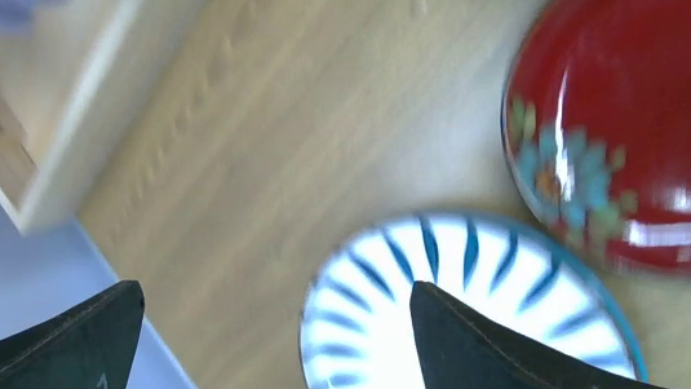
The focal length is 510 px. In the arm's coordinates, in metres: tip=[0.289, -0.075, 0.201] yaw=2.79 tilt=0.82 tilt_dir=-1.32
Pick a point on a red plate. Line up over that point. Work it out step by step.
Red plate: pixel (605, 105)
Where the gripper would land: (449, 197)
Offset right in the picture ≈ 0.076 m
Offset up in the picture ≈ 0.054 m
Picture right, in the arm's axes = (cos(yaw), sin(yaw)) = (cos(2.79), sin(2.79)) = (-0.939, 0.344)
Picture up, in the arm's axes = (-sin(yaw), cos(yaw)) = (-0.344, -0.939)
Move = offset right · picture right + offset up · picture up = 0.076 · (-0.939, 0.344) + 0.054 · (-0.344, -0.939) = (-0.090, -0.025) m
New position = tip + move = (0.289, -0.075) + (-0.090, -0.025) = (0.199, -0.100) m
Length of the move = √((-0.090)² + (-0.025)²) = 0.093 m
Lined up to begin with (within 0.02 m)? 0.093 ≥ 0.02, so no
